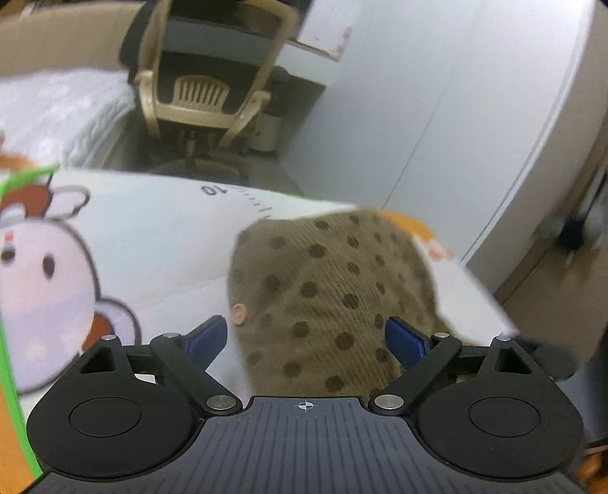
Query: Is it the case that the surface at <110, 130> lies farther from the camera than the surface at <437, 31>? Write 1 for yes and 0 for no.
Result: 0
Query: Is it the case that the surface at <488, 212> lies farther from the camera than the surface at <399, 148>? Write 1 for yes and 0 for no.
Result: 0
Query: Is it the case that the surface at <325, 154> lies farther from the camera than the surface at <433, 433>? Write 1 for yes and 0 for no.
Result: 1
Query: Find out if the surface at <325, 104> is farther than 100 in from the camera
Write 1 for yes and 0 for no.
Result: 0
